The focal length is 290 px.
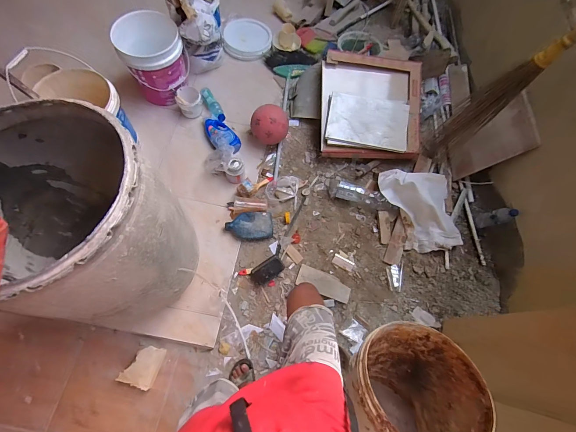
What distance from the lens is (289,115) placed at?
1546 mm

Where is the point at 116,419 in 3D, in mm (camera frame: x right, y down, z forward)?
(-620, 733, 1054)

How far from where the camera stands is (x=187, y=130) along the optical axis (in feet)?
4.720

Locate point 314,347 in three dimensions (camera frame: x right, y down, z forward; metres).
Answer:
(0.053, 0.263, 0.584)

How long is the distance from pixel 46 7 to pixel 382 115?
198.2 centimetres

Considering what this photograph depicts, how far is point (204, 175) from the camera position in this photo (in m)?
1.408

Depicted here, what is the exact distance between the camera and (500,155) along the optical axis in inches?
48.25

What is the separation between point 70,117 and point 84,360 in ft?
3.043

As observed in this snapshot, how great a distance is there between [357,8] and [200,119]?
1172mm

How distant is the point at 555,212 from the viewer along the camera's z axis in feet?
3.710

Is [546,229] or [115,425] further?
[546,229]

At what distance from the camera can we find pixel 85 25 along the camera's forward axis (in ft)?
5.840

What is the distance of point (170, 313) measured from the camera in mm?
1133

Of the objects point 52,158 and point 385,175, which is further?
point 385,175

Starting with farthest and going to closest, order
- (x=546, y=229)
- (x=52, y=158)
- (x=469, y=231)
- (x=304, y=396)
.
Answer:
(x=469, y=231)
(x=546, y=229)
(x=52, y=158)
(x=304, y=396)

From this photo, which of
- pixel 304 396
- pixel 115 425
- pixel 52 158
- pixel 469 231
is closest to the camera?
pixel 304 396

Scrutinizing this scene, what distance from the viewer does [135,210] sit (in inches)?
24.82

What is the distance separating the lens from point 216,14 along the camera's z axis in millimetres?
1547

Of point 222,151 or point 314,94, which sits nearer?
point 222,151

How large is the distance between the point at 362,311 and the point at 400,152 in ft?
2.451

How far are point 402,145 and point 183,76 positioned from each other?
108.7 cm

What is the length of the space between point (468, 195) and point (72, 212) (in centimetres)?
165.4

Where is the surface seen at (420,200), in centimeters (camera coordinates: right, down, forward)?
(57.7, -6.8, 127.0)
